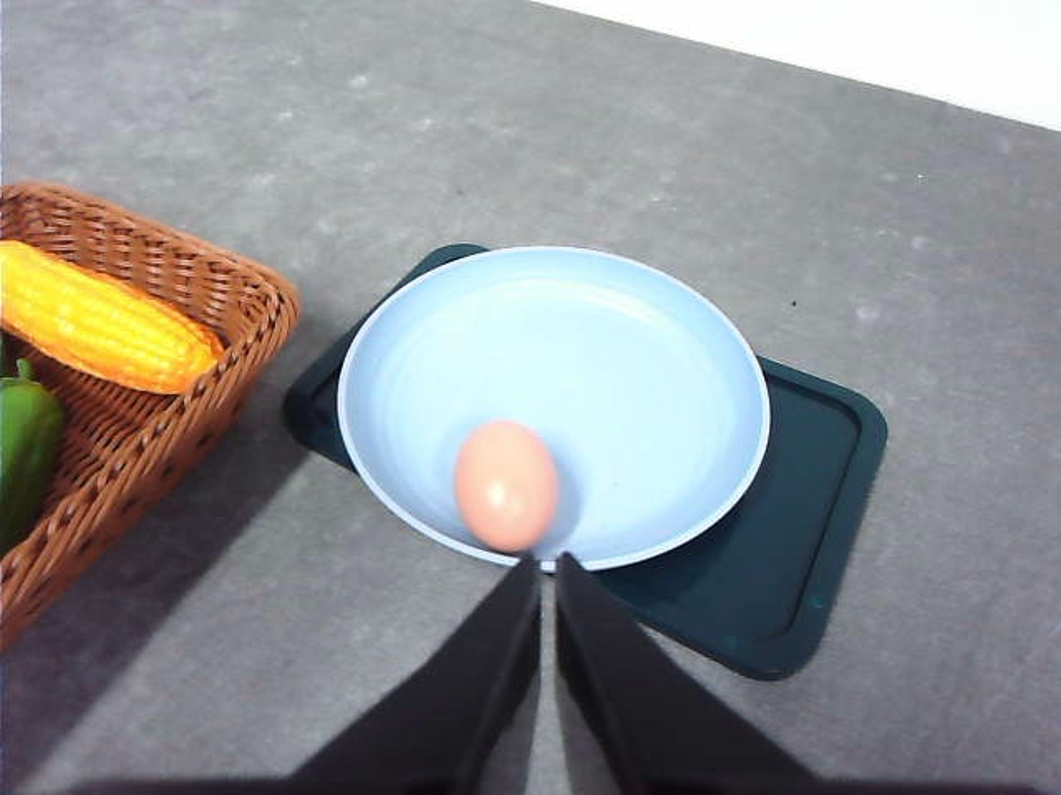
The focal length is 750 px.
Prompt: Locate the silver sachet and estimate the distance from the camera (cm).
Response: can't see any silver sachet

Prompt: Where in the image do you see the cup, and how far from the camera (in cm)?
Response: not found

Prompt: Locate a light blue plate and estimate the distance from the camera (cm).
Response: (x=663, y=365), 38.8 cm

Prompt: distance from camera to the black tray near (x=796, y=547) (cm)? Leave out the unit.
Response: 33.1

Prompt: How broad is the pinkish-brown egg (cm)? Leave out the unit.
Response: 4.2

